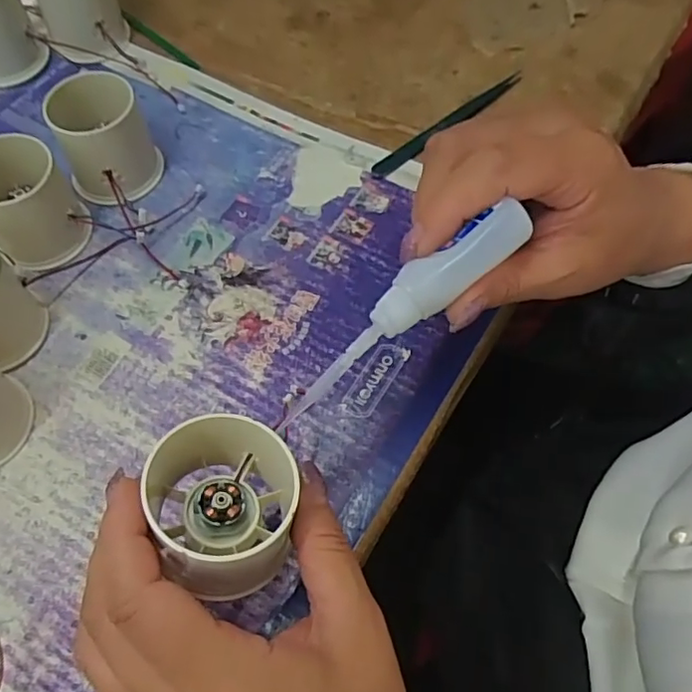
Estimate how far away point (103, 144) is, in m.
0.314
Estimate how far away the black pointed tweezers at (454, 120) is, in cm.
36.8
